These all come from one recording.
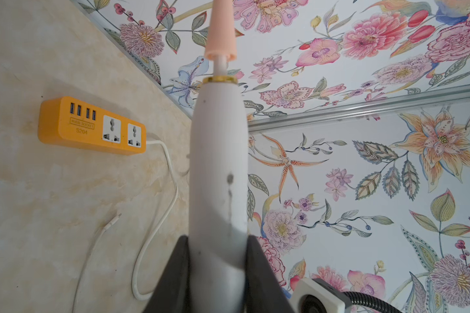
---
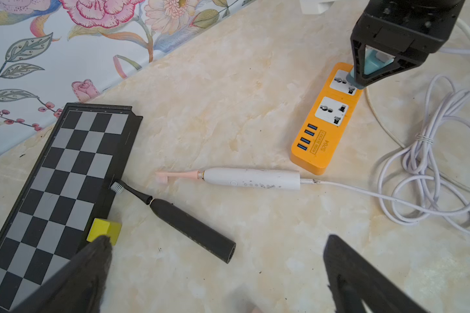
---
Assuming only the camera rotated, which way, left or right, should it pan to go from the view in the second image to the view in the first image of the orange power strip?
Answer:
Right.
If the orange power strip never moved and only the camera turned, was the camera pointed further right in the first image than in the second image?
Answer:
Yes.
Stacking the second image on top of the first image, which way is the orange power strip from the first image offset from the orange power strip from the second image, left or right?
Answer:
Left.
